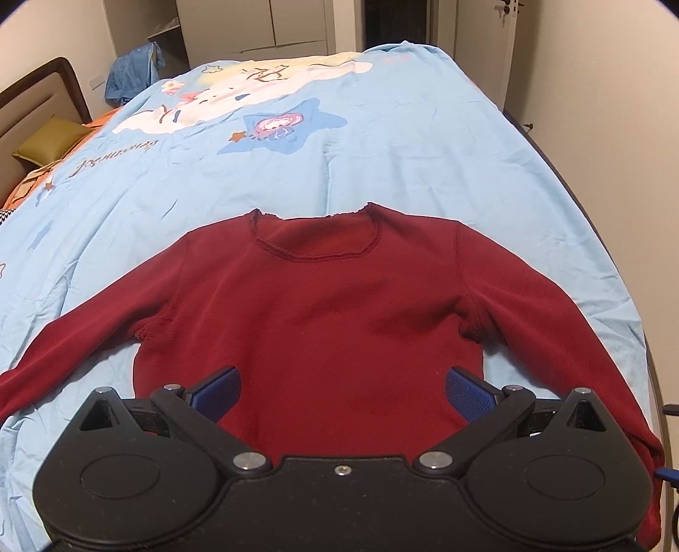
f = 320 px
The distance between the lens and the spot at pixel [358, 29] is 189.4cm.
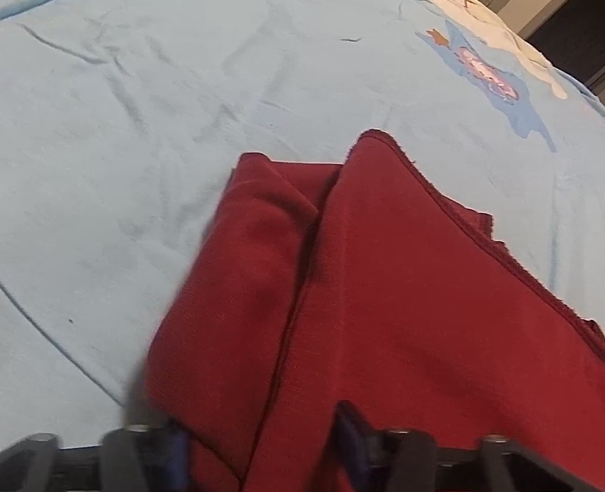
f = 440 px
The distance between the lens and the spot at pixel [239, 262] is 16.3cm.
